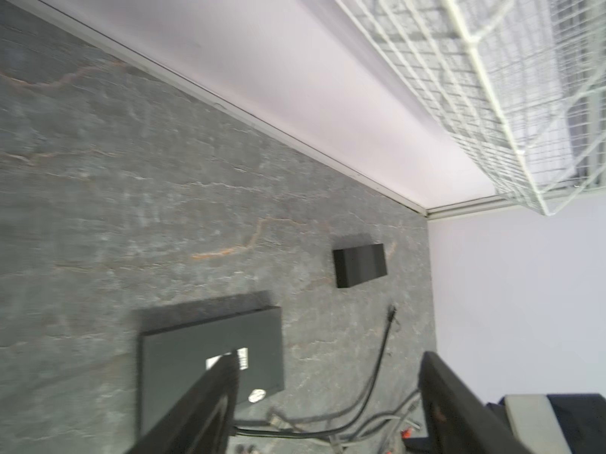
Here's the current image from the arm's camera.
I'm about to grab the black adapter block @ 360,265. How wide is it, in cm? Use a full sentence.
Edge to edge, the black adapter block @ 360,265 spans 6.6 cm.
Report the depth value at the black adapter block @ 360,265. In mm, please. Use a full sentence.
The distance between the lens and the black adapter block @ 360,265 is 490 mm.
